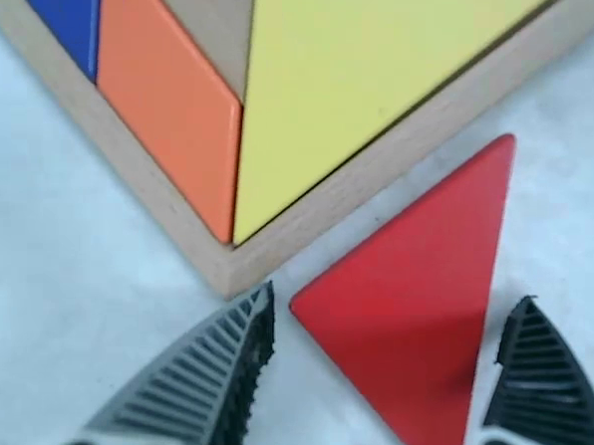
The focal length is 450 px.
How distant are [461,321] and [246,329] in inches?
2.18

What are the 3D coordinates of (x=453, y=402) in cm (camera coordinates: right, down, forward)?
(4.2, 4.8, 12.0)

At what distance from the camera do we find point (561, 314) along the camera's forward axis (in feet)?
0.387

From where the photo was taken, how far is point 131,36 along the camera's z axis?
11.3 cm

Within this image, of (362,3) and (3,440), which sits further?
(3,440)

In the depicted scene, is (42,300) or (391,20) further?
(42,300)

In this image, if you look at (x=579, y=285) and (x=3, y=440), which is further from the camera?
(x=3, y=440)

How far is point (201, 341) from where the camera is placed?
99mm

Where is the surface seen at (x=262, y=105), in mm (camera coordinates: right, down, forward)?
(-9, -29, 111)

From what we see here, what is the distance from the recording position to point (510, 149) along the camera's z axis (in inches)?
4.21

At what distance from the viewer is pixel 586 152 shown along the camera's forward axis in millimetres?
112

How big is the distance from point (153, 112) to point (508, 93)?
0.283 ft

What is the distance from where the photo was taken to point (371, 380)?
0.120m

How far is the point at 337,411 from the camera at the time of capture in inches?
5.08

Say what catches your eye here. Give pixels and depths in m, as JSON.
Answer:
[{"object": "square wooden tray", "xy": [378, 174], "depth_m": 0.110}, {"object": "red triangle", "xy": [428, 260], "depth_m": 0.114}, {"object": "yellow triangle", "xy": [378, 50], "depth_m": 0.106}]

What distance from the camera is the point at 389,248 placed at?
114 millimetres

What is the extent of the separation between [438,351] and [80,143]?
0.365 ft
